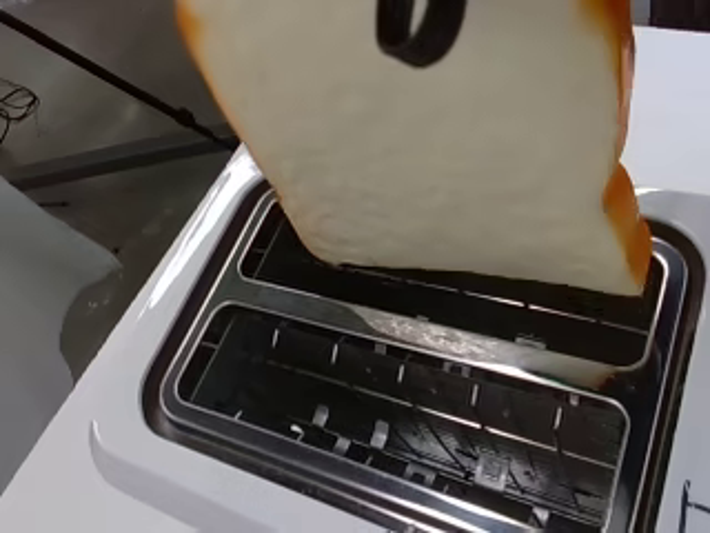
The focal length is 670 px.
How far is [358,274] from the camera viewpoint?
0.763 ft

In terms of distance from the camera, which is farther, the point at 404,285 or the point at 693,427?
the point at 404,285

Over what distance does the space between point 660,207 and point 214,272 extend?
151mm

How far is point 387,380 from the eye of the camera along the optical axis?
22.7 centimetres

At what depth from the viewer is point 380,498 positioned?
18.9 centimetres

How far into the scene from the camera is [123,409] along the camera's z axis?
0.747 feet

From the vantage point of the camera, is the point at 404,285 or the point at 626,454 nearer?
the point at 626,454

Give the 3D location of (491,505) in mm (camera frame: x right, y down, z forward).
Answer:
(36, 64, 182)

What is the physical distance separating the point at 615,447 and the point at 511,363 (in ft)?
0.118

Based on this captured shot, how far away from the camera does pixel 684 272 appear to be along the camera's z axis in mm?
192

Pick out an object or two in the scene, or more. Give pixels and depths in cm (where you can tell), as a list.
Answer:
- bread slice (444, 143)
- toaster (400, 389): 22.6 cm

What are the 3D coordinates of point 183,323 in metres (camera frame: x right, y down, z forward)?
(-0.062, 0.020, 0.241)

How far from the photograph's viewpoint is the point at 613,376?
186mm

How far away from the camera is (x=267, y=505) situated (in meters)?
0.196

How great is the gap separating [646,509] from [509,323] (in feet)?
0.208

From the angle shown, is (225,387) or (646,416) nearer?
(646,416)

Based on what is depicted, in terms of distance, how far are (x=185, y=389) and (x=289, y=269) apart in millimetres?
55

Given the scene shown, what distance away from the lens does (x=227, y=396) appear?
242mm
